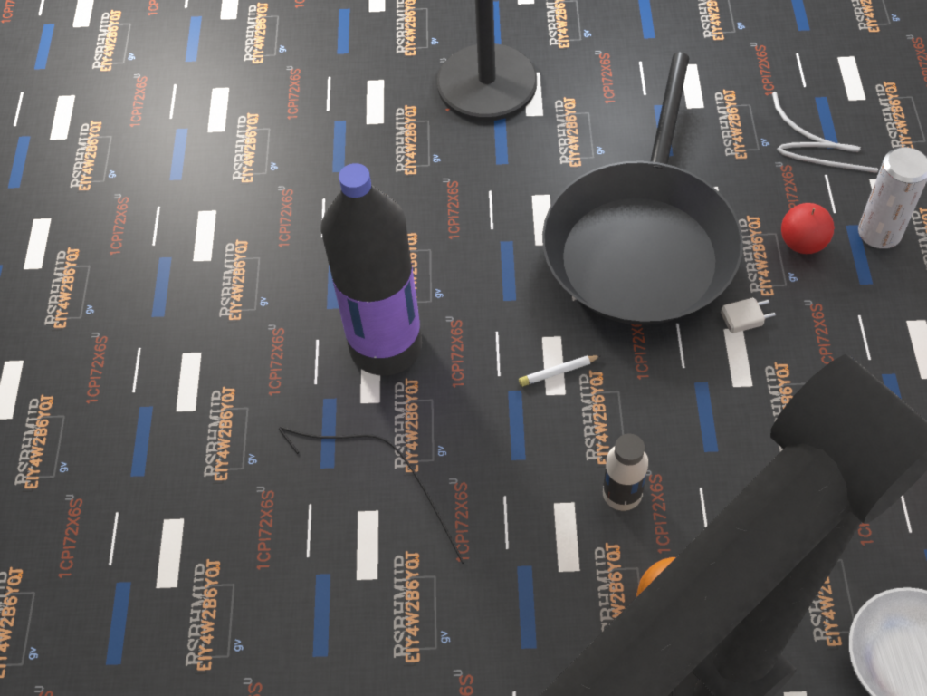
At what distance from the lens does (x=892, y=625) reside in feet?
4.046

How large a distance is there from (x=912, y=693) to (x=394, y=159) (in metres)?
0.891

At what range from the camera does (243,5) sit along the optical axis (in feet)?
5.780

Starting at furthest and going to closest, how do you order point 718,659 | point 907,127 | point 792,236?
point 907,127
point 792,236
point 718,659

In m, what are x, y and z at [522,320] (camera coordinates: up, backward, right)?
(0.033, -1.454, 0.071)

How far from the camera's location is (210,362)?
144.2 centimetres

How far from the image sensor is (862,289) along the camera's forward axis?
145.6 cm

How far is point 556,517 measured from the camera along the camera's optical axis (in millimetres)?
1317

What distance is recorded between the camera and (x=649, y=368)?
1411 mm

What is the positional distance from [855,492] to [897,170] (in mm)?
786

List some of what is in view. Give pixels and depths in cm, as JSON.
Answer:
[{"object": "bottle", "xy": [625, 473], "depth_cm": 124.9}, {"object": "can", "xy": [893, 198], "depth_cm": 140.2}]

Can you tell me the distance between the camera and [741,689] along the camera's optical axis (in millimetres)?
1037

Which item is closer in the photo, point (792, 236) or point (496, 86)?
point (792, 236)

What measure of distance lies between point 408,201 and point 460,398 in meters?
0.299

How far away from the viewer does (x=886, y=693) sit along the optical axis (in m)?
1.195

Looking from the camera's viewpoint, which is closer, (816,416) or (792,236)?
(816,416)

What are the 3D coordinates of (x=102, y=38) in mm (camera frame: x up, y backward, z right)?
(444, -1739, -519)

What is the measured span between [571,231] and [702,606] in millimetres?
866
